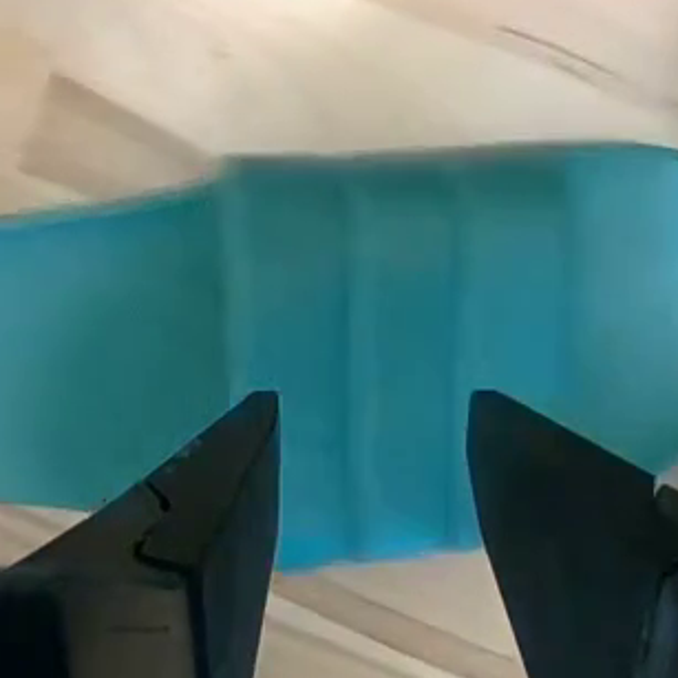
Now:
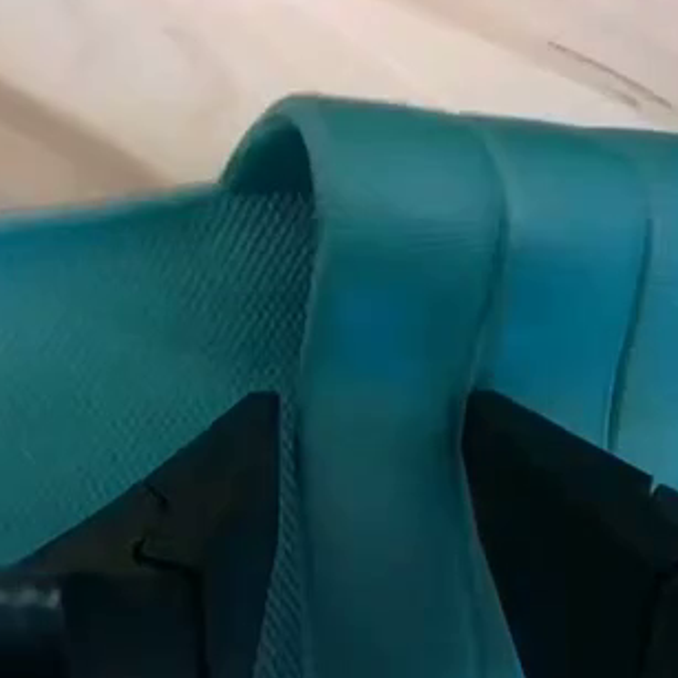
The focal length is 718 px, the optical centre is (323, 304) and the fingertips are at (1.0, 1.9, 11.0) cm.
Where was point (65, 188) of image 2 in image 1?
[150, 170]
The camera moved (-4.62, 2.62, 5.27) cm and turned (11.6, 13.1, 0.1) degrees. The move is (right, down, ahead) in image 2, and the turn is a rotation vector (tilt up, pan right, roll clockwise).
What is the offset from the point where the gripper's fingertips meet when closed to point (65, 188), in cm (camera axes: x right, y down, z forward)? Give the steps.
In image 1: (150, 170)
Lens distortion: small
With the camera's turn undone = (150, 170) rotated by (-11.6, -13.1, -0.1) degrees = (-33, 313)
Parallax in y = 313 − 188 = 125 px
Pixels from centre = 313 − 304 = 9 px
Depth = (focal length × move down − pixels from centre × move ahead) / parallax = (718 × 2.62 − 9 × 5.27) / 125 = (1881.16 − 47.43) / 125 = 1833.73 / 125 = 14.7 cm
Right of the camera = (x − centre x) × depth / focal length = (65 − 323) × 14.7 / 718 = -5.3 cm
Down from the camera = (y − centre y) × depth / focal length = (188 − 304) × 14.7 / 718 = -2.4 cm
From the fingertips = (right, down, depth) − fingertips = (-5.3, -2.4, 14.7) − (1.0, 1.9, 11.0) = (-6.3, -4.3, 3.7) cm
Between the fingers? no
